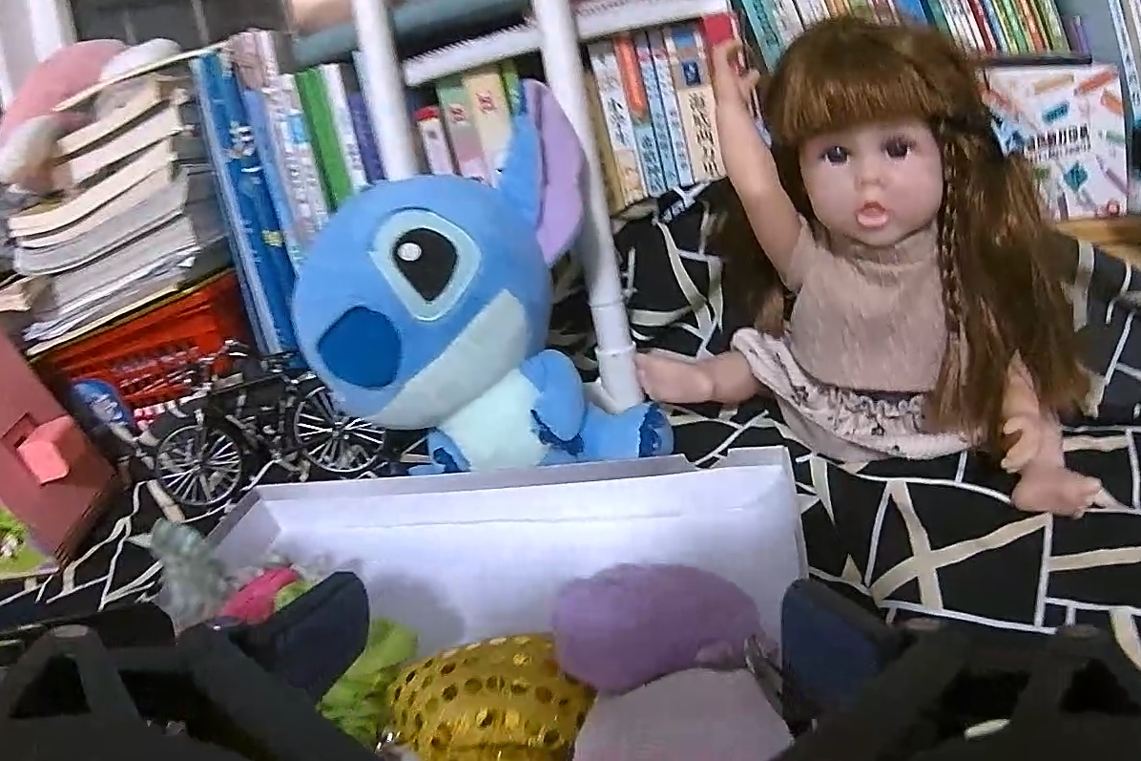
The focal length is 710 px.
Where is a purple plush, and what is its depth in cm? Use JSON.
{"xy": [629, 627], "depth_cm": 22.8}
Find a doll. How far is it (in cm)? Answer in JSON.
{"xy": [931, 338], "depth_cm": 31.5}
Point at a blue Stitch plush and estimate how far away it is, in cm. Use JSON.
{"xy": [423, 300], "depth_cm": 31.5}
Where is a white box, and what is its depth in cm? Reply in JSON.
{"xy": [465, 559], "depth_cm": 33.4}
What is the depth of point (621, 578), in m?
0.249
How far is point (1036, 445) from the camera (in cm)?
28.3
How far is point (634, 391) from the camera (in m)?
0.403
